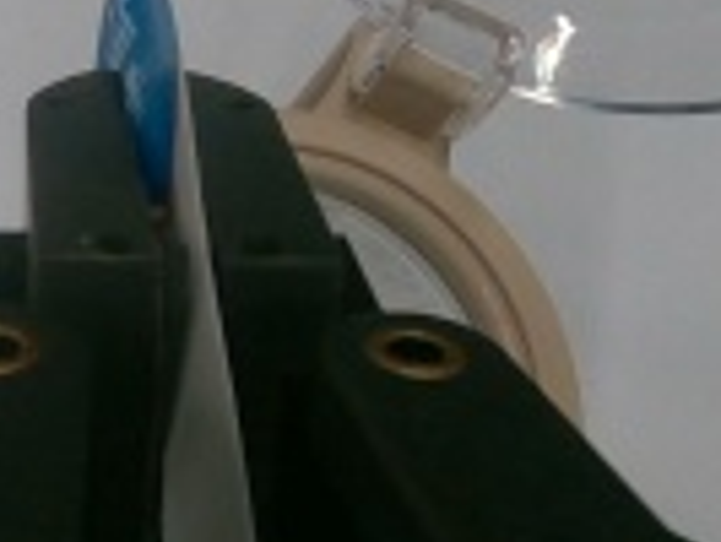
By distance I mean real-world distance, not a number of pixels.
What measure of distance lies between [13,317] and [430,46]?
89mm

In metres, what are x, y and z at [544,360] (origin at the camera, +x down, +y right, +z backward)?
(0.012, 0.023, -0.167)

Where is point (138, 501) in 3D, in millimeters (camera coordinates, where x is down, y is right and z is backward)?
(17, -17, -87)

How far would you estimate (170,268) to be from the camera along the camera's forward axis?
0.090 meters

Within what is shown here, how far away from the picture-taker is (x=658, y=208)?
0.987 ft

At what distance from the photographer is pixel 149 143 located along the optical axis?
10.2 cm

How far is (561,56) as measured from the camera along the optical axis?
0.154 m

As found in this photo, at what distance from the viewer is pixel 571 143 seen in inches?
11.71

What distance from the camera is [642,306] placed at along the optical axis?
0.291 metres

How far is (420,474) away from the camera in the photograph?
7.0cm

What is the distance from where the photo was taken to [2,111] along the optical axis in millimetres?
247

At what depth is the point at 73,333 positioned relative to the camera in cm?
7.8

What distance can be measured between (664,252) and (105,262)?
23.0 cm

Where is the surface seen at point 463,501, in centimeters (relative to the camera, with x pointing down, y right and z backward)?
(1.2, 0.5, -6.8)
